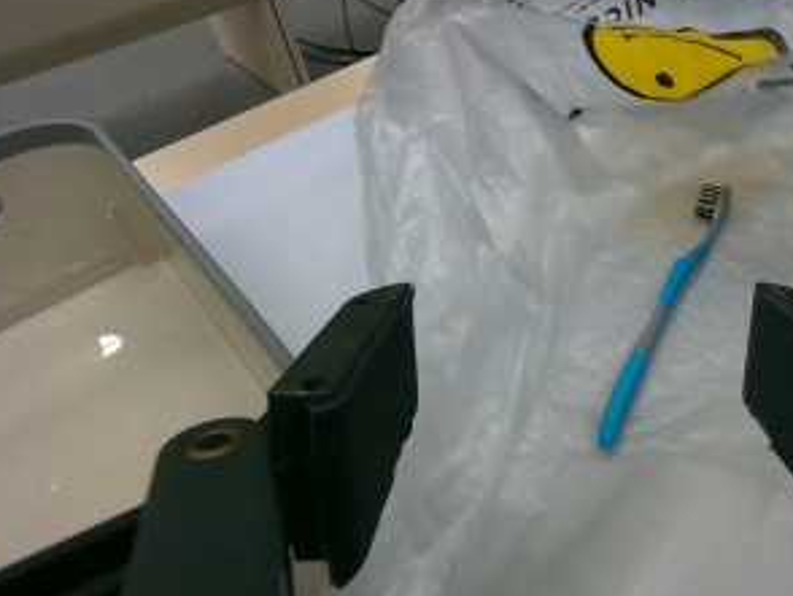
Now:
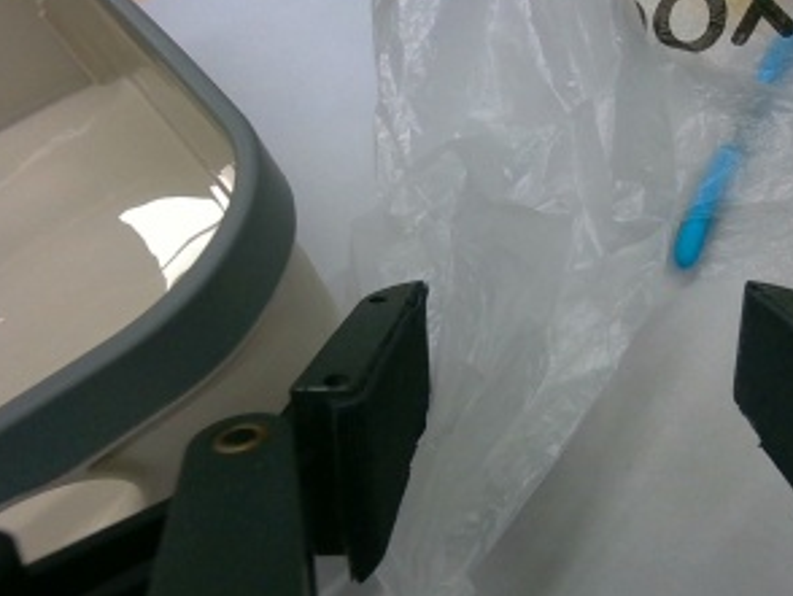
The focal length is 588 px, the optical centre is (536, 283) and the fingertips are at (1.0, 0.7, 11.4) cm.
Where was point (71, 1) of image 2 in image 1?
[130, 205]
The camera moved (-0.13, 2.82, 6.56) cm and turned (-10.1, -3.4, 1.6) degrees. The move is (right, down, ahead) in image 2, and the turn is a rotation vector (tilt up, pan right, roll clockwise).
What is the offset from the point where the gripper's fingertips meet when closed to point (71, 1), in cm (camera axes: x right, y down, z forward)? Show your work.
In image 1: (130, 205)
Lens distortion: small
With the camera's turn undone = (130, 205) rotated by (10.1, 3.4, -1.6) degrees = (162, 112)
Parallax in y = 112 - 1 = 111 px
Pixels from centre = 112 - 283 = -171 px
Depth = (focal length · move down - pixels from centre · move ahead) / parallax = (588 · 2.82 - (-171) · 6.56) / 111 = (1658.16 - (-1121.76)) / 111 = 2779.92 / 111 = 25.0 cm
Right of the camera ≈ -20.0 cm
Down from the camera ≈ -12.2 cm
Offset = (right, down, depth) - fingertips = (-20.0, -12.2, 25.0) - (1.0, 0.7, 11.4) = (-21.0, -12.9, 13.6) cm
Is that point where the fingertips would close? no
